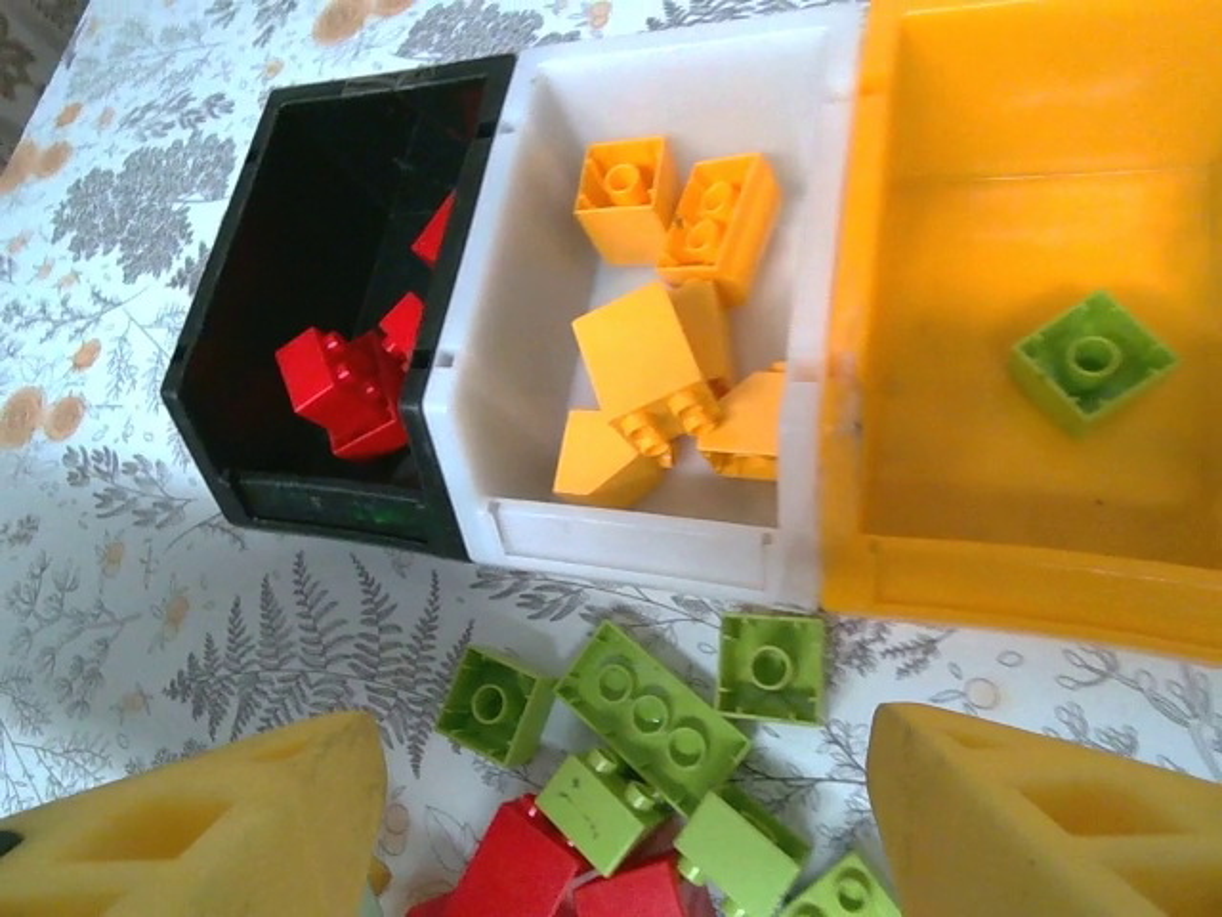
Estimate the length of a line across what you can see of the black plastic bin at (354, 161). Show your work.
True size ≈ 18.0 cm
Edges: (308, 531), (353, 81)
Apparent size = √((353 - 308)² + (531 - 81)²) = 452 px
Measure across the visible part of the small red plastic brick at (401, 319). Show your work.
True size ≈ 2.7 cm
Edges: (392, 356), (408, 293)
Apparent size = √((408 - 392)² + (356 - 293)²) = 65 px
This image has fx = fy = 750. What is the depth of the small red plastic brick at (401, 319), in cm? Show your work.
Depth = focal length × true size / apparent size = 750 × 2.7 / 65 = 31.2 cm
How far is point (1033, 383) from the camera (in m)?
0.232
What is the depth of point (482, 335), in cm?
24.2
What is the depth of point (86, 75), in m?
0.533
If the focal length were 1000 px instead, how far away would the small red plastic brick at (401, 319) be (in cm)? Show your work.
Depth = focal length × true size / apparent size = 1000 × 2.7 / 65 = 41.5 cm
